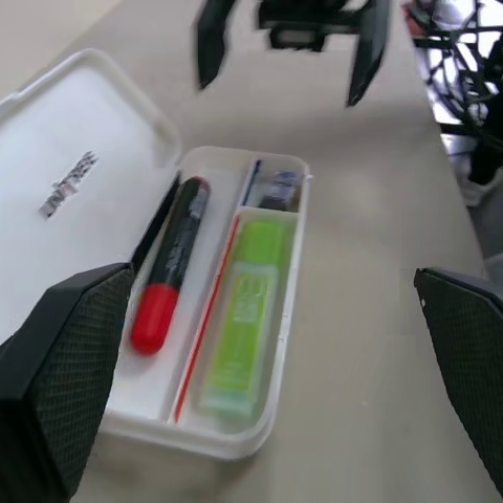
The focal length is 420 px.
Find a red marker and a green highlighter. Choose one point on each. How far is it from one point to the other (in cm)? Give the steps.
Red marker: at (156, 308), depth ≈ 19.5 cm
Green highlighter: at (231, 388), depth ≈ 17.5 cm
Difference across the image ≈ 4.7 cm
Depth difference = 19.5 - 17.5 = 2.0 cm
Straight-line distance = √(difference across the image² + depth difference²) = √(4.7² + 2.0²) = 5.1 cm
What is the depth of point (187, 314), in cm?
20.8
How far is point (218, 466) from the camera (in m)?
0.16
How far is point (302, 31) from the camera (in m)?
0.24
